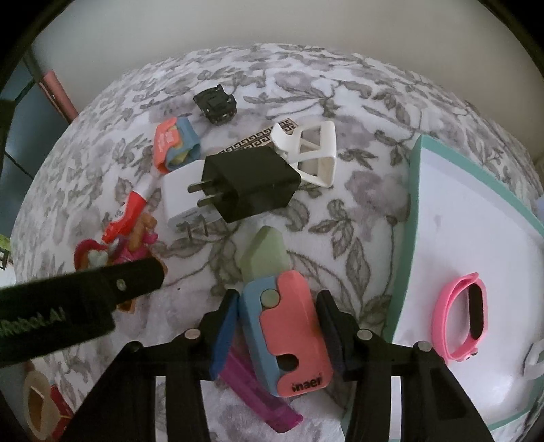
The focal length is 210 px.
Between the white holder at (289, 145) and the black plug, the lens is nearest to the black plug.
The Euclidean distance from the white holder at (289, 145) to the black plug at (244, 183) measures 6 centimeters.
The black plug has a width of 6 centimeters.
